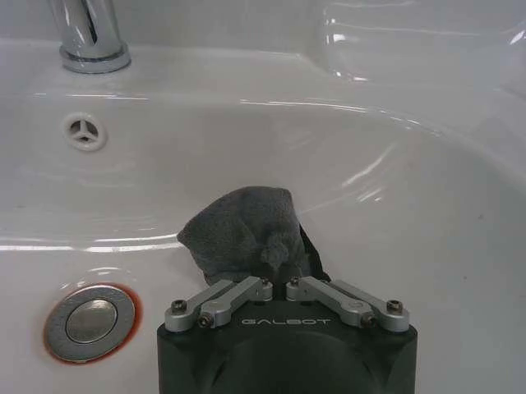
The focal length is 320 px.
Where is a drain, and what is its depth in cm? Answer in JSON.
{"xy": [85, 133], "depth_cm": 23.3}
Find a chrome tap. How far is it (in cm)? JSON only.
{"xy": [94, 48], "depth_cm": 24.0}
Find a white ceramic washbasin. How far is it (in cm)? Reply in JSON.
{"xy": [130, 192], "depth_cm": 26.0}
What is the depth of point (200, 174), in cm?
25.6
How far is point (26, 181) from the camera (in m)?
0.245
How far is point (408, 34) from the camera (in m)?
0.296
